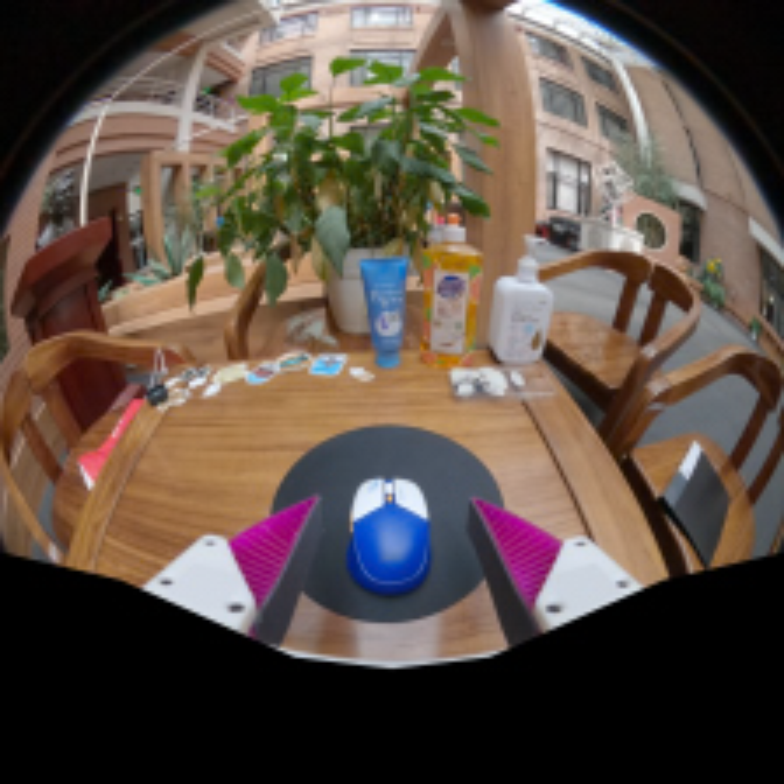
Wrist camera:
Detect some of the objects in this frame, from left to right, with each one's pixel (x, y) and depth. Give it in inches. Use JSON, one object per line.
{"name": "black binder clip", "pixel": [155, 390], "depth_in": 15.5}
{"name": "sticker", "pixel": [232, 372], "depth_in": 18.1}
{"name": "sticker", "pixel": [264, 372], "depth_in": 17.9}
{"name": "sticker", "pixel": [299, 362], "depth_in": 18.8}
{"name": "sticker", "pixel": [327, 362], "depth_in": 18.7}
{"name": "blue squeeze tube", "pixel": [383, 278], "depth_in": 15.3}
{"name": "blue and white computer mouse", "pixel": [390, 544], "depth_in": 7.7}
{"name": "round black mouse pad", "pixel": [453, 477], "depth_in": 11.2}
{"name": "yellow soap bottle", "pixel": [453, 271], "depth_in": 14.5}
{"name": "white pump bottle", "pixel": [523, 306], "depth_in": 15.7}
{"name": "wooden chair", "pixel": [593, 355], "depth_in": 32.1}

